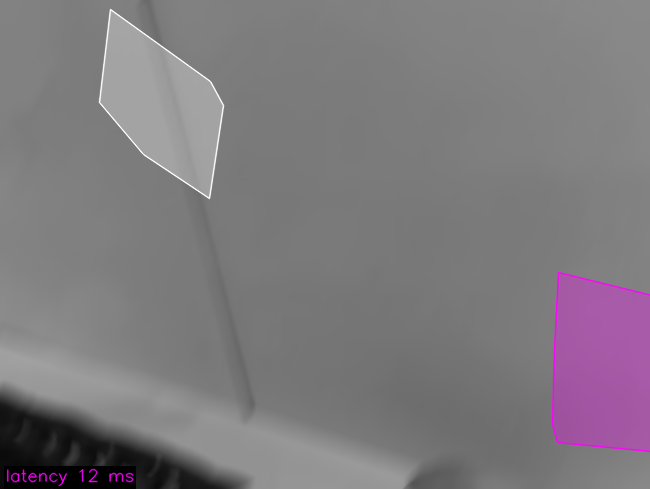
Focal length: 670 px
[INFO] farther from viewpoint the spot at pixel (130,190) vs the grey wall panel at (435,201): spot at pixel (130,190)
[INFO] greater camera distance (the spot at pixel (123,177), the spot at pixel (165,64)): spot at pixel (123,177)
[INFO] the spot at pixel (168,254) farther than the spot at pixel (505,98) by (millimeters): 126
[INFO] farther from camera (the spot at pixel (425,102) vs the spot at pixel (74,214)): spot at pixel (74,214)
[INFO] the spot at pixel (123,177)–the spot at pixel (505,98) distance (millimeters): 200
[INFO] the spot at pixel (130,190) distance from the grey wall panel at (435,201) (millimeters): 166
